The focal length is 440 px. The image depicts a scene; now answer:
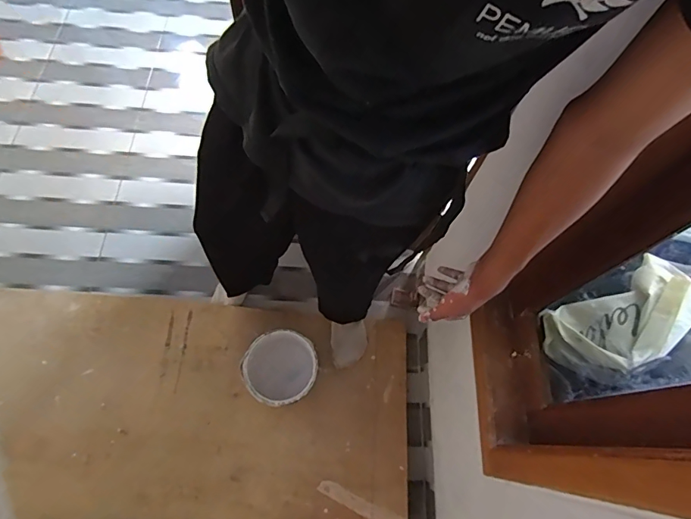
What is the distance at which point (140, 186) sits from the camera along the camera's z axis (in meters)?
1.599

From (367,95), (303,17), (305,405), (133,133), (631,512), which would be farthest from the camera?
(133,133)

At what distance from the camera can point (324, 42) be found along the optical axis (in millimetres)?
353

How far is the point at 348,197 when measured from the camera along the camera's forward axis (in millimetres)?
530

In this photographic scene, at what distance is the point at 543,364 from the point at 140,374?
1.102 m

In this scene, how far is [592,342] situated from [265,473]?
0.939 meters

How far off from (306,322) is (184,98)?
3.631ft

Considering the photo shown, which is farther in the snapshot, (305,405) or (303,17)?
(305,405)

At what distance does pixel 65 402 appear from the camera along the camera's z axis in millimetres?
1274

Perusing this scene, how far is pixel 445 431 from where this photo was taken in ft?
3.612

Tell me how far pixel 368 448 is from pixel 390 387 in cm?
18.6

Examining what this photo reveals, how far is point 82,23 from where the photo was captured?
1.929 meters

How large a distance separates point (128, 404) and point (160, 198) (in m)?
0.709

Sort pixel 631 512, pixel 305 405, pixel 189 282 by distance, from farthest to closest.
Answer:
pixel 189 282 → pixel 305 405 → pixel 631 512

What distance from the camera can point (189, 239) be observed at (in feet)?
4.972

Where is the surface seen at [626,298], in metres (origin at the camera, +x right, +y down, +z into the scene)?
(0.485, 0.067, 0.750)

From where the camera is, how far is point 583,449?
55.4 centimetres

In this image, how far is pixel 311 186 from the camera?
0.535m

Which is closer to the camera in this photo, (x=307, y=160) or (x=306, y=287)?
(x=307, y=160)

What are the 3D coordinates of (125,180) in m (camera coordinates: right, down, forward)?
(-0.807, -0.291, 1.599)

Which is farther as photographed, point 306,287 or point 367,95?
point 306,287

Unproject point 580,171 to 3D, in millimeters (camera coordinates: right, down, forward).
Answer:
(225, -84, 412)

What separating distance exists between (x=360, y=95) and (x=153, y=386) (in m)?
1.197
